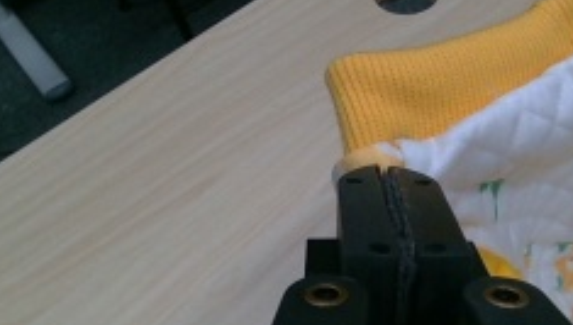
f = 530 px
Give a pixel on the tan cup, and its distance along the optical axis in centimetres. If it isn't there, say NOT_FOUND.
NOT_FOUND
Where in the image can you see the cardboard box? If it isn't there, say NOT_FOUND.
NOT_FOUND
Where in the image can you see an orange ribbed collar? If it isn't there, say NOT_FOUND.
(457, 76)
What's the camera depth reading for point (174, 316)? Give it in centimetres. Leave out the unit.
28.0
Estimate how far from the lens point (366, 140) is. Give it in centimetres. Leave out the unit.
10.6
